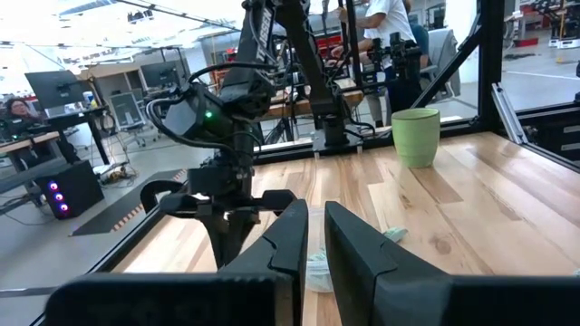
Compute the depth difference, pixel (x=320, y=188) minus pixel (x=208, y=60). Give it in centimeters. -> -425
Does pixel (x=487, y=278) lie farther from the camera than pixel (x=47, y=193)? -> no
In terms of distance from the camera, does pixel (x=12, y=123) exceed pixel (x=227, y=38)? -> no
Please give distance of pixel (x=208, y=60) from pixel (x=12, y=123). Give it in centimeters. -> 271
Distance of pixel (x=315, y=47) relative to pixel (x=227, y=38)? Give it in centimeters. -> 462
